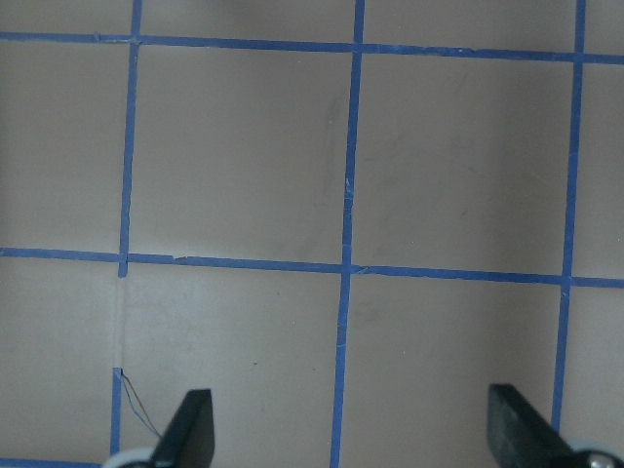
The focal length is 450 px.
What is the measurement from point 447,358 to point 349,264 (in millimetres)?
147

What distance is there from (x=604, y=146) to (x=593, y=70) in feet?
0.269

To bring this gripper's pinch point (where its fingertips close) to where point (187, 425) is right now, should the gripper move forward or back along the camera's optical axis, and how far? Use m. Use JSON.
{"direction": "back", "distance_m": 0.039}

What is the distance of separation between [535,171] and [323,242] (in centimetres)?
24.1

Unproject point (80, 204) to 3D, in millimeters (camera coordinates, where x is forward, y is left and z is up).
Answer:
(501, 258, 33)

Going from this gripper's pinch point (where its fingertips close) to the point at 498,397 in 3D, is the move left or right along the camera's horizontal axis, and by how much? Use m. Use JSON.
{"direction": "right", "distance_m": 0.044}

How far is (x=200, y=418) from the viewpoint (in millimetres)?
129

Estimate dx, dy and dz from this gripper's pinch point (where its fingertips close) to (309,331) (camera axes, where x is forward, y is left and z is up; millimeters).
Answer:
(338, 17, -50)

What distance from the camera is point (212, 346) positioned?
502 mm

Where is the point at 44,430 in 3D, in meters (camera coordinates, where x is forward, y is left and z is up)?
(0.510, 0.305, -0.222)

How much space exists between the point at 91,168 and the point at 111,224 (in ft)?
0.217

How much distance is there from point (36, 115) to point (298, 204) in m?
0.307

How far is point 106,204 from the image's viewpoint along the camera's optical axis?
1.641 feet

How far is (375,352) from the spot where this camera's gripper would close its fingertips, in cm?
34.9

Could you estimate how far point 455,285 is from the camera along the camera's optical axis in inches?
19.40

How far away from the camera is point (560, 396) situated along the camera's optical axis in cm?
49.3

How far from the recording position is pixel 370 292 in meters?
0.495

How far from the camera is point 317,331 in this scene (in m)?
0.498

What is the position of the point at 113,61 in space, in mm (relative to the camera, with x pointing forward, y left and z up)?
(496, 220, 189)

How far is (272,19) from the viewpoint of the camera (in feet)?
1.609

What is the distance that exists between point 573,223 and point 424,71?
0.752ft

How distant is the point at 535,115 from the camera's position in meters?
0.485
